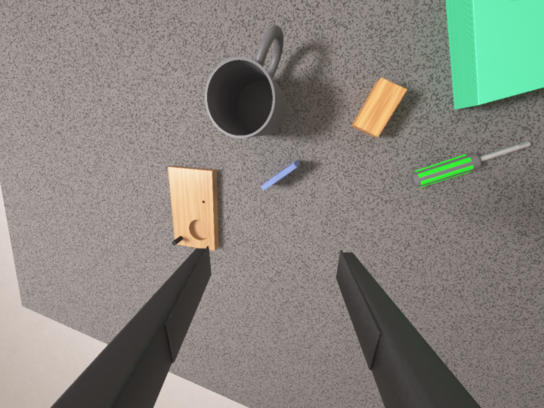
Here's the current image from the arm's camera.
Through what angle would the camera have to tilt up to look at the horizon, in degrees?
69 deg
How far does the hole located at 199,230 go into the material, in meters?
0.009 m
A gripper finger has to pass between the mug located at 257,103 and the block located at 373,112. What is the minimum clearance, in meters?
0.082 m
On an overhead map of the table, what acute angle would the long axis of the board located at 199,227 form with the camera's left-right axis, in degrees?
87 deg
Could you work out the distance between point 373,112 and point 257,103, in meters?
0.142 m
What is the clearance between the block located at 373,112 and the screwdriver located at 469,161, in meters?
0.064 m
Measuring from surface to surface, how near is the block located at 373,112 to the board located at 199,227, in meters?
0.195 m
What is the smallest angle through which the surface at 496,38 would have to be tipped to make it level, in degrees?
0 deg
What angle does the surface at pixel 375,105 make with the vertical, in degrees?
90 deg
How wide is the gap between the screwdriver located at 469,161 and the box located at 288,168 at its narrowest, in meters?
0.135 m
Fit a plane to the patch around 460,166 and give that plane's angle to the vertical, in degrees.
82 deg
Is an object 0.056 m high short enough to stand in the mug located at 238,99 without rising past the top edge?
yes
